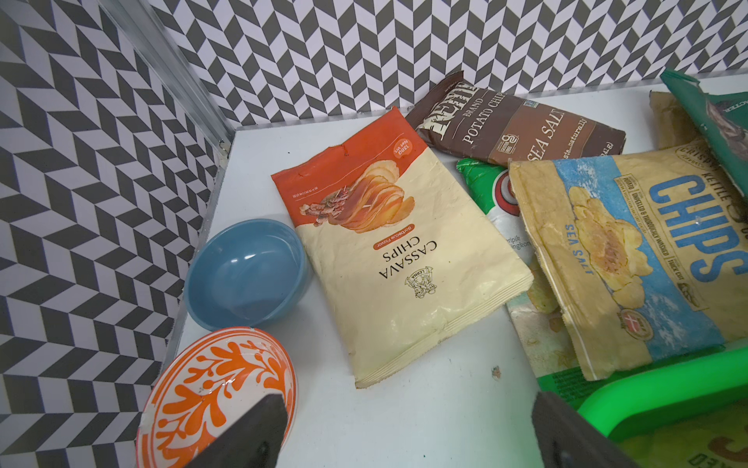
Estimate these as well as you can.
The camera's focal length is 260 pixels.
Q: Which of the orange-cream bag at x=417, y=265 and the blue bowl is at the front, depth-wise?
A: orange-cream bag
Q: How far from the camera would you say the tan bag at x=637, y=228 is in m? Number only.
A: 0.286
Q: Estimate the true distance between the blue bowl at x=247, y=275 and the orange-cream bag at x=417, y=265. Use m. Number only.
A: 0.197
Q: Measure longest side of the orange-cream bag at x=417, y=265. Use m. Number only.
A: 0.252
Q: The orange-cream bag at x=417, y=265 — how wide is it in reality in m? Number only.
A: 0.174
